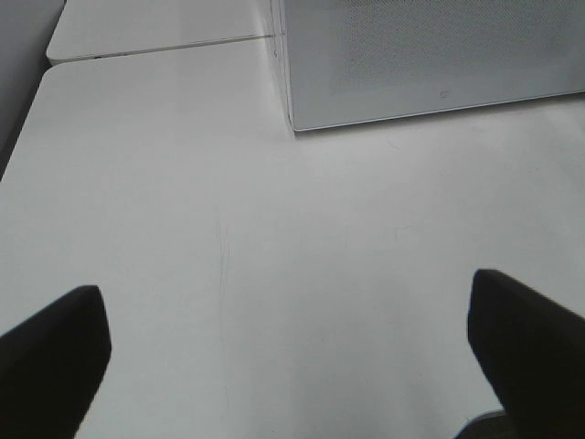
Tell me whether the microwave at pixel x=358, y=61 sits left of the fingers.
no
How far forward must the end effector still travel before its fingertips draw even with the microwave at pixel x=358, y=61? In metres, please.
0.388
